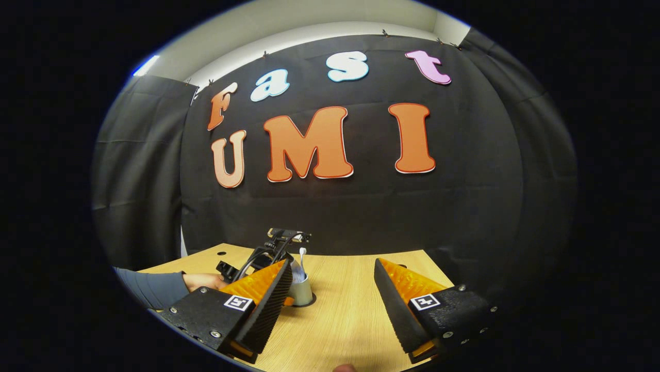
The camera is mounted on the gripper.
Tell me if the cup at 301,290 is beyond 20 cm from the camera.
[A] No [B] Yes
[B]
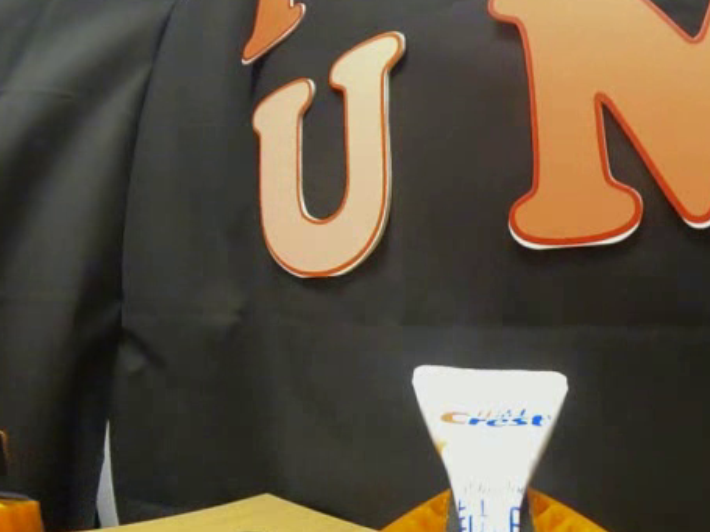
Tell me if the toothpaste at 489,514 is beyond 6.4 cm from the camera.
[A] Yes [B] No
[A]
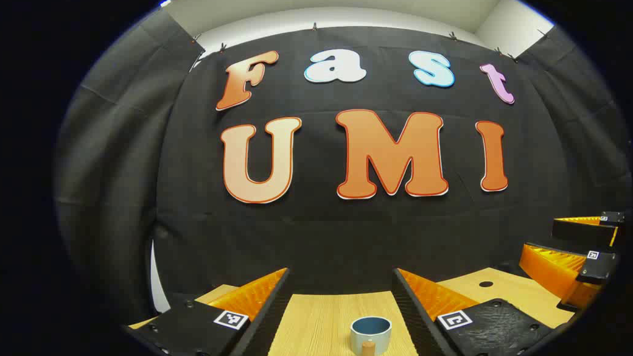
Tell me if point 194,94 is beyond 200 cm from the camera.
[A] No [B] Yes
[A]
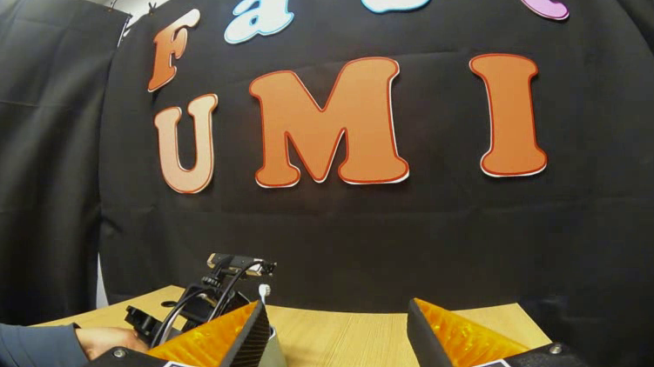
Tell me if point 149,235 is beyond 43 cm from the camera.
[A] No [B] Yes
[B]
